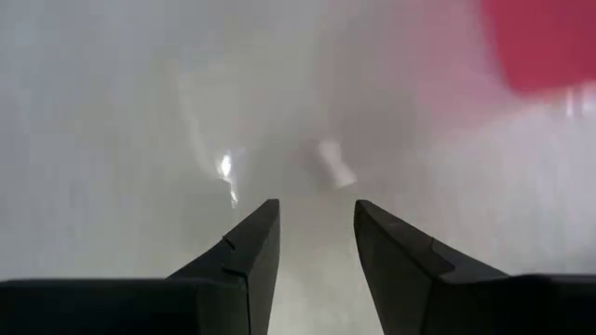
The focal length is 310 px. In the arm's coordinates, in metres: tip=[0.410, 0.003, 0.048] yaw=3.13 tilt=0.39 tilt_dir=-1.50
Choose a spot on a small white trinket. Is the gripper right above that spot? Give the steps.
Small white trinket: pixel (332, 165)
Where the gripper would land: (319, 206)
Offset right in the image: about 0.007 m
Offset up in the image: about 0.021 m
Image right, in the arm's axes = (cos(yaw), sin(yaw)) = (cos(3.13), sin(3.13)) = (-1.000, 0.012)
Image up, in the arm's axes = (-sin(yaw), cos(yaw)) = (-0.012, -1.000)
Move = offset right * image right + offset up * image up = 0.007 * (-1.000, 0.012) + 0.021 * (-0.012, -1.000) = (-0.007, -0.021) m
Goal = tip + move = (0.410, 0.003) + (-0.007, -0.021) = (0.403, -0.018) m
Length of the move = sqrt((-0.007)^2 + (-0.021)^2) = 0.022 m
Lined up (within 0.02 m)? 0.022 >= 0.02, so no
